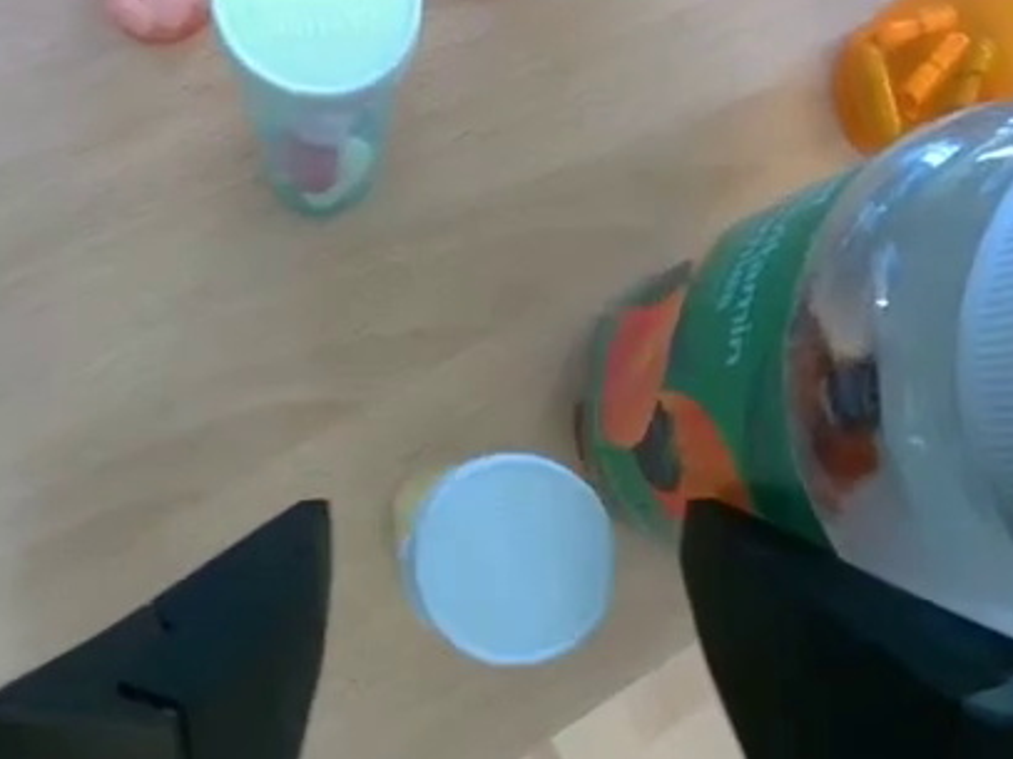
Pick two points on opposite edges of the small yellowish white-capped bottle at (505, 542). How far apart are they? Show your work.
Physical span ≈ 2.8 cm
Edge pixels: (505, 451), (505, 665)
Span in the image = 665 - 451 = 214 px
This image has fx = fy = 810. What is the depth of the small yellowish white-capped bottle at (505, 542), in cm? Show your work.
Distance = focal length * physical span / span in the image = 810 * 2.8 / 214 = 10.6 cm
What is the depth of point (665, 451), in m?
0.120
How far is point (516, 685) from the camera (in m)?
0.167
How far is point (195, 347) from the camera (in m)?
0.160
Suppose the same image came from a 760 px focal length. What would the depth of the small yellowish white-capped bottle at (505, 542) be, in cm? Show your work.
Distance = focal length * physical span / span in the image = 760 * 2.8 / 214 = 9.9 cm
